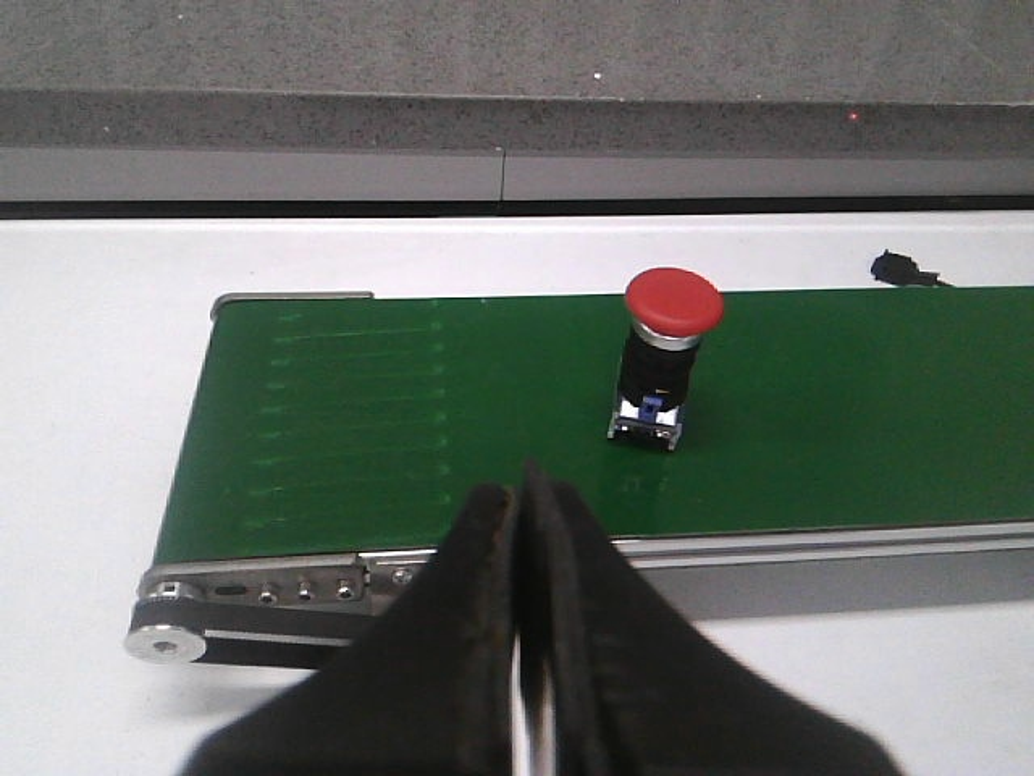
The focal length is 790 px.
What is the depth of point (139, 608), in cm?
28.6
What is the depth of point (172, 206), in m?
0.562
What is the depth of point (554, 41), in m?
0.584
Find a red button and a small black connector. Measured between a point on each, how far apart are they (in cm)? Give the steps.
Red button: at (672, 299), depth: about 30.8 cm
Small black connector: at (892, 267), depth: about 55.6 cm
Difference in the image plane: about 20.3 cm
Depth difference = 55.6 - 30.8 = 24.8 cm
Total distance = sqrt(difference in the image plane^2 + depth difference^2) = sqrt(20.3^2 + 24.8^2) = 32.0 cm
